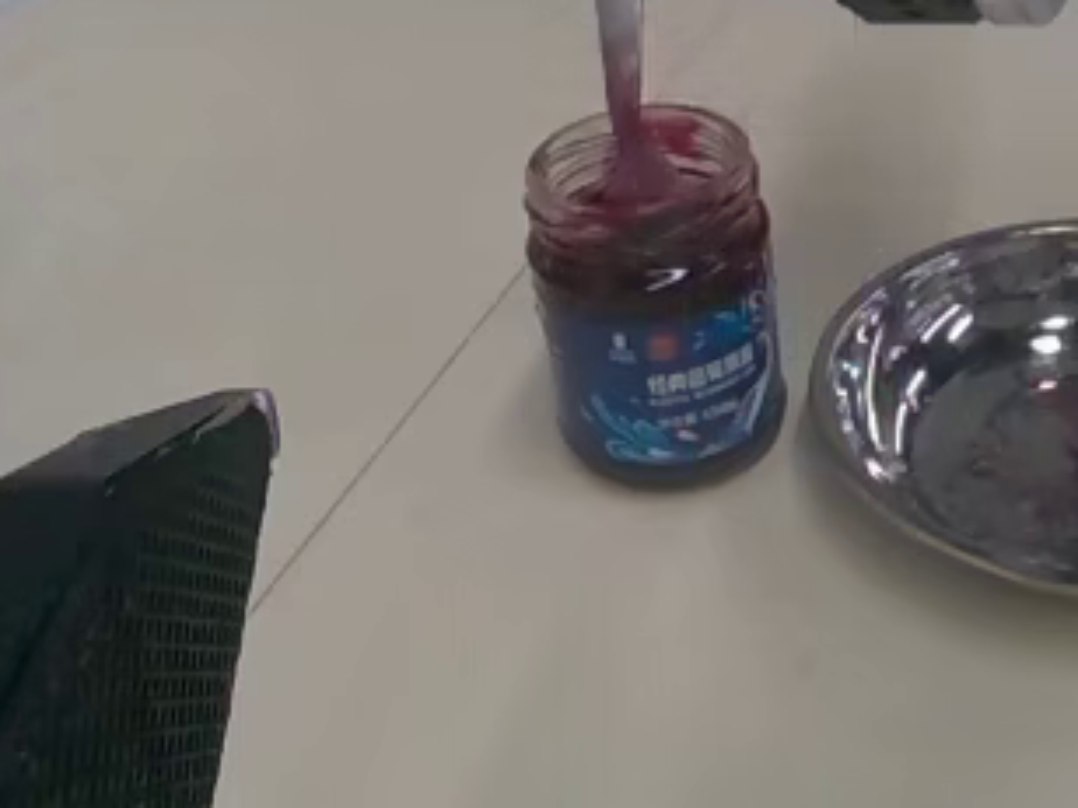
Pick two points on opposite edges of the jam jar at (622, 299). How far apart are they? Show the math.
Physical size ≈ 5.3 cm
Opposite edges: (541, 307), (771, 285)
Size in pixels = √((771 - 541)² + (307 - 285)²) = 231 px
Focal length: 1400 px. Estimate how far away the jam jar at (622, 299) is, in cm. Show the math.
Distance = focal length × physical size / size in pixels = 1400 × 5.3 / 231 = 32.1 cm
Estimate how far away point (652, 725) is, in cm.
28.0
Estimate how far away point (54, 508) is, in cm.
7.3
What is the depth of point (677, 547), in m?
0.32
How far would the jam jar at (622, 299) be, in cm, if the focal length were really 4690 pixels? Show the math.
Distance = focal length × physical size / size in pixels = 4690 × 5.3 / 231 = 107.6 cm
